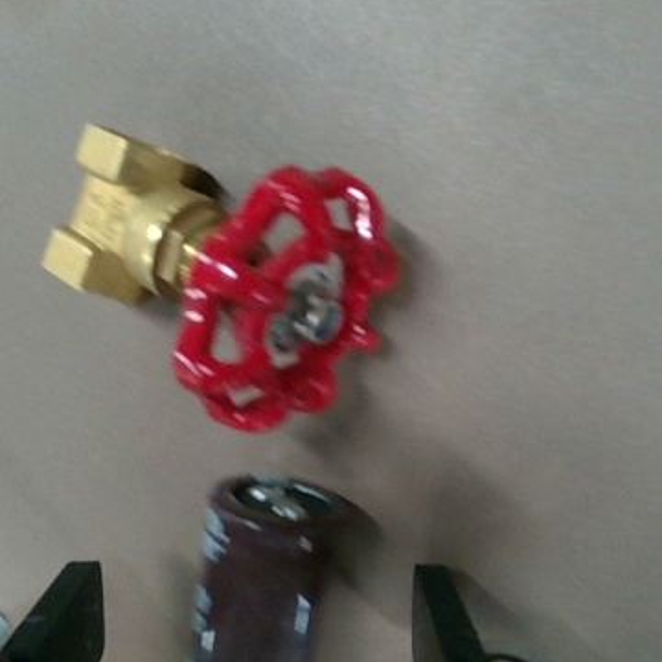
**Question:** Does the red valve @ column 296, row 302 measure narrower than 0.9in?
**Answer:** no

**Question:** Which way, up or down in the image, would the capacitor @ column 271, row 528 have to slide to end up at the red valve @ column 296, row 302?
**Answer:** up

